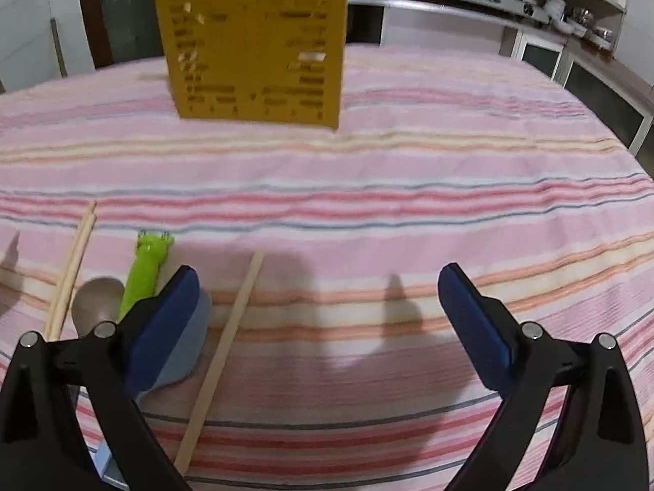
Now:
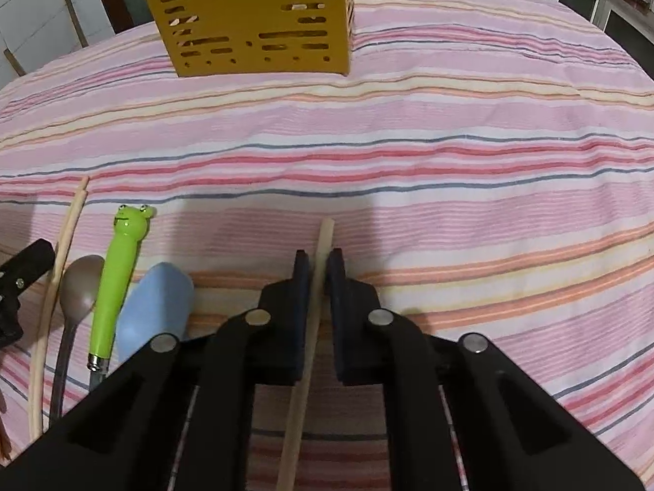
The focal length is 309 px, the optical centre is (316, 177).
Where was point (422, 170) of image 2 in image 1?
[405, 210]
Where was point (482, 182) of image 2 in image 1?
[453, 219]
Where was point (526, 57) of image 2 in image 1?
[490, 115]
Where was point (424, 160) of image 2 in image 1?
[406, 202]
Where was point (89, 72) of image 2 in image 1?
[87, 102]
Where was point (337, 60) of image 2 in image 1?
[329, 117]
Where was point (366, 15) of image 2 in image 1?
[353, 76]
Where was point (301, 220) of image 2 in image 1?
[308, 249]
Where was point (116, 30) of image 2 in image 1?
[98, 61]
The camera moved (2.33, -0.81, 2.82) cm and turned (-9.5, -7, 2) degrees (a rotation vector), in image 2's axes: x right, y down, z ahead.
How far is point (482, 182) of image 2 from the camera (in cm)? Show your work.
In image 1: (453, 219)
Lens distortion: too large to triangulate
Depth by eye ≈ 13.9 cm
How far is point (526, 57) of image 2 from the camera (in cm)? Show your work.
In image 1: (490, 115)
Lens distortion: too large to triangulate
Depth by eye ≈ 20.8 cm
